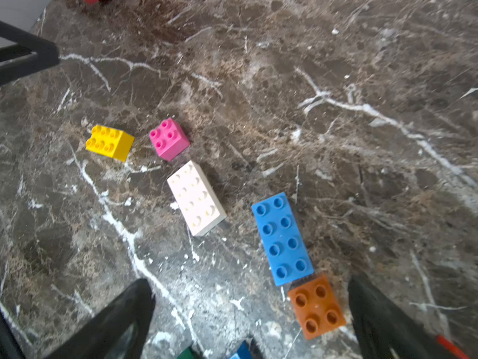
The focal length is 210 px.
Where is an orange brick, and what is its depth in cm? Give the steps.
Pixel: (316, 307)
Edge pixels: (295, 316), (336, 298)
Apparent size = sqrt((336 - 295)**2 + (316 - 298)**2) = 45 px
Physical size ~ 3.3 cm
Depth = focal length * physical size / apparent size = 210 * 3.3 / 45 = 15.4 cm
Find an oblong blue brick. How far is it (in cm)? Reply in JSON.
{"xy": [282, 238], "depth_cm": 17.7}
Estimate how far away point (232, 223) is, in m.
0.213
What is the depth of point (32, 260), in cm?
26.9
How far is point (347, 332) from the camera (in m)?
0.165
